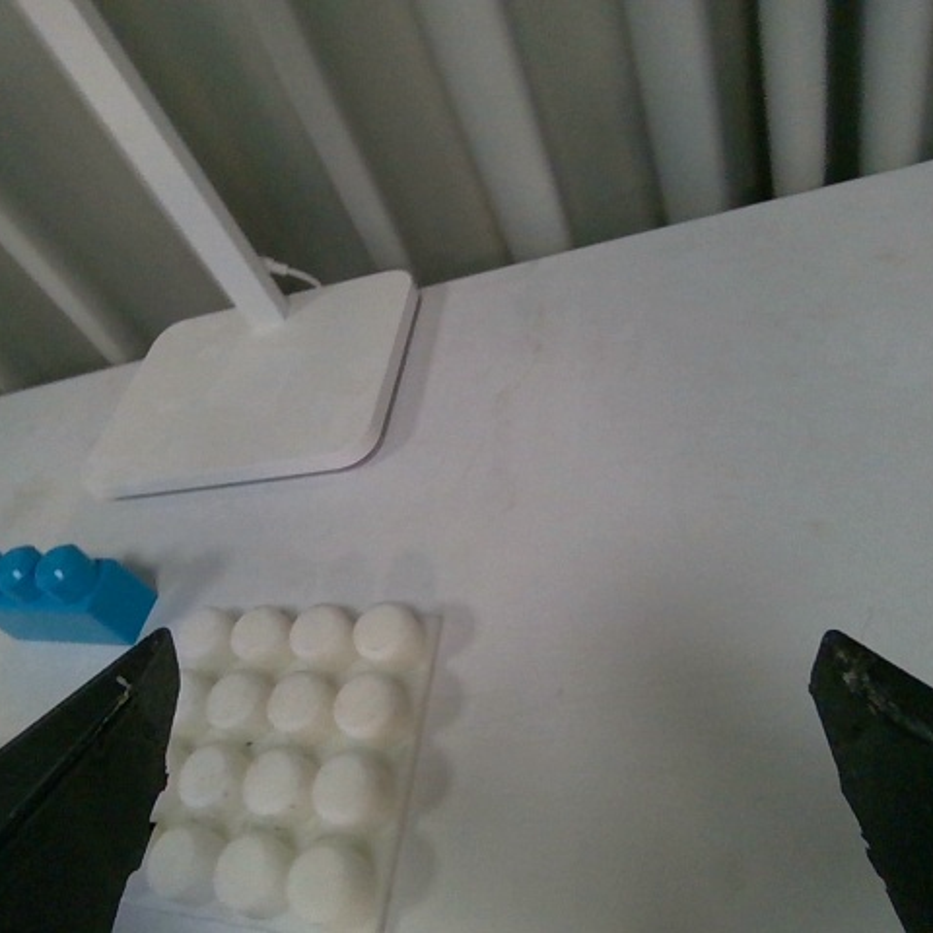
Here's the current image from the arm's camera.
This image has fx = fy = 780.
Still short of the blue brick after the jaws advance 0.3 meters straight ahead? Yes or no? no
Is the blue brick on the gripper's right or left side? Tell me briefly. Horizontally, the blue brick is offset from the gripper to the left.
